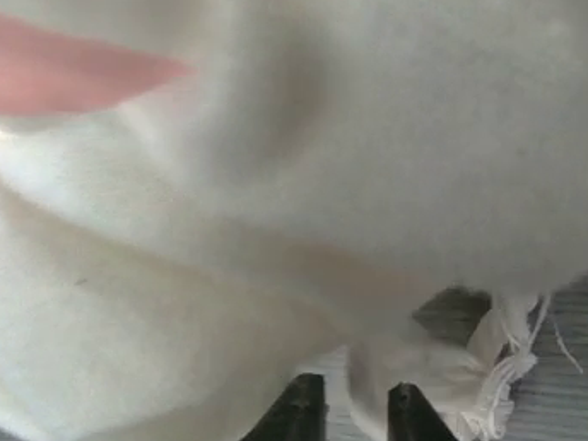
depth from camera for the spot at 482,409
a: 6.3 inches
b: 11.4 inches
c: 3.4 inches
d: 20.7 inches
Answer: a
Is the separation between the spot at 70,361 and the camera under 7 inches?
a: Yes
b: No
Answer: a
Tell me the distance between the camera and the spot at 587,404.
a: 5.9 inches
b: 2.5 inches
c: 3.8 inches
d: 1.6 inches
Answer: a
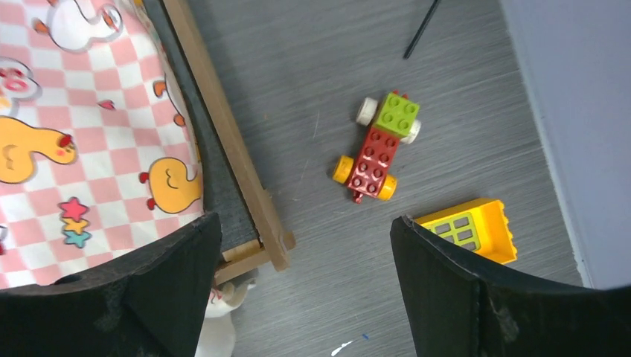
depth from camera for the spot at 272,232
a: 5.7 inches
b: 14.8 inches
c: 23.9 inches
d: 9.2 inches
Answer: d
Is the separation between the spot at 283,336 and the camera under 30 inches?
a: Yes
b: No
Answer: a
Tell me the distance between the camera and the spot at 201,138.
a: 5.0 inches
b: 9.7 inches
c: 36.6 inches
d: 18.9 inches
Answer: b
